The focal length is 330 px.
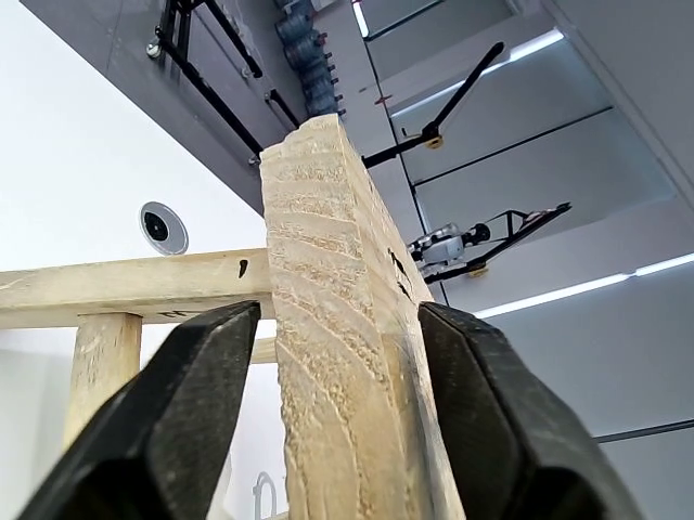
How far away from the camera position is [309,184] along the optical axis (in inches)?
4.22

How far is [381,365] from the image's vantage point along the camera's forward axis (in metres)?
0.076

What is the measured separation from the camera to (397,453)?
0.068 meters

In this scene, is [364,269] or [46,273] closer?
[364,269]

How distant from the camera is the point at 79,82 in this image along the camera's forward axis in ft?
0.976

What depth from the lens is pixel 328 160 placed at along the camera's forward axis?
0.109 metres

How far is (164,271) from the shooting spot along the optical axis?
0.129 meters

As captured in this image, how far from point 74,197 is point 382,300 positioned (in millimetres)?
295

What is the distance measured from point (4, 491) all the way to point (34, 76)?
301 millimetres

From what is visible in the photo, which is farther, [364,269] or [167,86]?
[167,86]

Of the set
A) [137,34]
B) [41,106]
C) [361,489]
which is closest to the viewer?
[361,489]

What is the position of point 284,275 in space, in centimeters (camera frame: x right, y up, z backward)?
(-1.8, 0.2, -9.4)

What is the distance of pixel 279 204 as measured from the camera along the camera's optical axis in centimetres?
10.7

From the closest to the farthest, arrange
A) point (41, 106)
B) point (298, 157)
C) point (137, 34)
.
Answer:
1. point (298, 157)
2. point (41, 106)
3. point (137, 34)

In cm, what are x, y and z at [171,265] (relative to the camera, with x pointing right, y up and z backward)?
(-6.9, 0.7, -13.0)

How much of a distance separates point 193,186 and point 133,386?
40.0cm

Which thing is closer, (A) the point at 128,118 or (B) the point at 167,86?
(A) the point at 128,118

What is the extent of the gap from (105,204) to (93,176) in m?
0.025

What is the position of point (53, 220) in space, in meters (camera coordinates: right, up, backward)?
(-0.217, 0.047, -0.243)

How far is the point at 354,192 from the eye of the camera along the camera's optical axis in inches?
4.06

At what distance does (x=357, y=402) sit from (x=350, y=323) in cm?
1.9

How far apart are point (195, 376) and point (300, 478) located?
3.1cm

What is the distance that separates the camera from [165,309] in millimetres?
130
